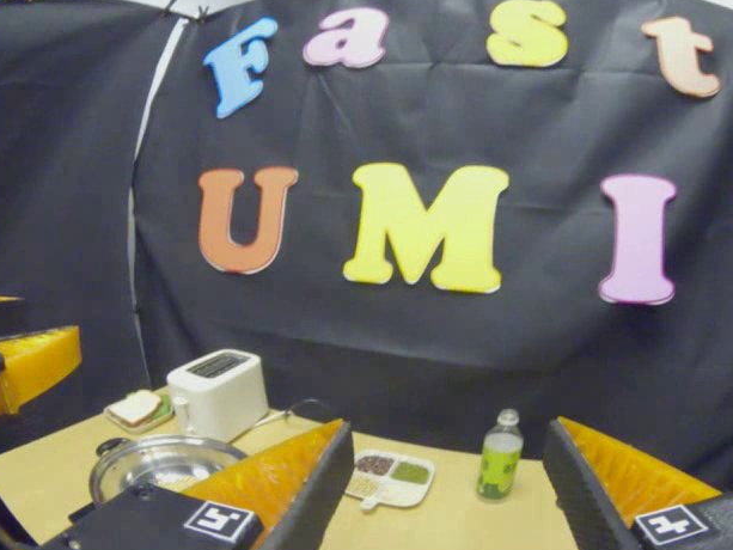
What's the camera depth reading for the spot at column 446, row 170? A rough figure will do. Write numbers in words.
Eighty-one centimetres.
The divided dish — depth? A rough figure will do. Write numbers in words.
Fifty-eight centimetres.
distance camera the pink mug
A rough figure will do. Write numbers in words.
Not in view.
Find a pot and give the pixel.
column 158, row 464
